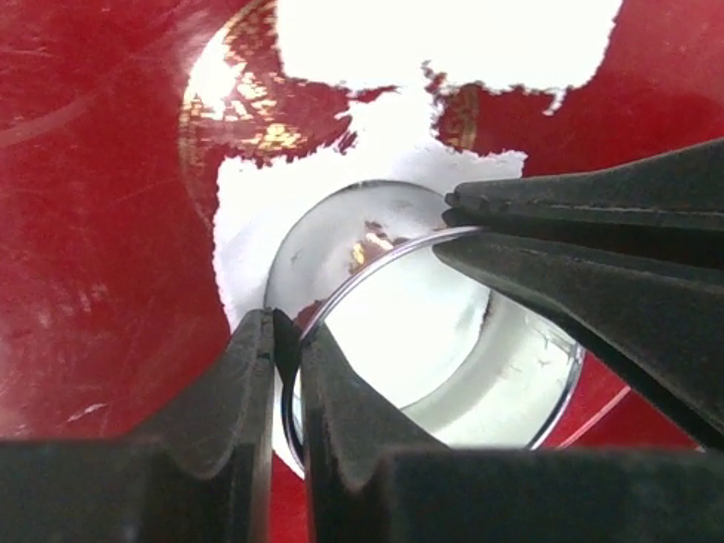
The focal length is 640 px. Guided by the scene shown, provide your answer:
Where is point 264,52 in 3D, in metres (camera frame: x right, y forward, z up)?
(-0.020, 0.127, 0.044)

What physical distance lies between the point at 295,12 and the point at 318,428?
83 millimetres

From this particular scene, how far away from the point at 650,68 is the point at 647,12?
1.4 centimetres

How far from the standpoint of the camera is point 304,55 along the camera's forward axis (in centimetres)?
12.9

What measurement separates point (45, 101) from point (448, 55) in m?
0.08

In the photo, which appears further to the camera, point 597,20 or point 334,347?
point 597,20

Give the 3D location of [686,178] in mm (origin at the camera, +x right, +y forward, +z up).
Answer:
(44, 92, 13)

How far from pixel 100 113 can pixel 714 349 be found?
10.8cm

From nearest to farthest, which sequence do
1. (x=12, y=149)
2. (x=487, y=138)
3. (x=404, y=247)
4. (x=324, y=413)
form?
(x=324, y=413)
(x=12, y=149)
(x=404, y=247)
(x=487, y=138)

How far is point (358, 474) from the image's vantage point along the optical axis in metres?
0.04

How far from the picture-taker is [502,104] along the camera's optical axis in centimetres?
15.4

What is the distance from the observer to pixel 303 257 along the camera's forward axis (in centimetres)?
14.7

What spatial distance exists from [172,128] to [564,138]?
9.7 centimetres

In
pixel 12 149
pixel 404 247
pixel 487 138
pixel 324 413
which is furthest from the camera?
pixel 487 138

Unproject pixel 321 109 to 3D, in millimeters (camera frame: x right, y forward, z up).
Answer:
(-9, 136, 35)

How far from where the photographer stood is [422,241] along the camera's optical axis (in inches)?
5.28

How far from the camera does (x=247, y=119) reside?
0.430 feet

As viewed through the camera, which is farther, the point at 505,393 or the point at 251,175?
the point at 505,393

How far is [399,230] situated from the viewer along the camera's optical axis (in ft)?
0.49

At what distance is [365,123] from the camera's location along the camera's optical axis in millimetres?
141

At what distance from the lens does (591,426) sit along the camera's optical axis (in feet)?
0.72

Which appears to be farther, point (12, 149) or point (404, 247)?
point (404, 247)

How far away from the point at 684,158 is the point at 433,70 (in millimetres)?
63
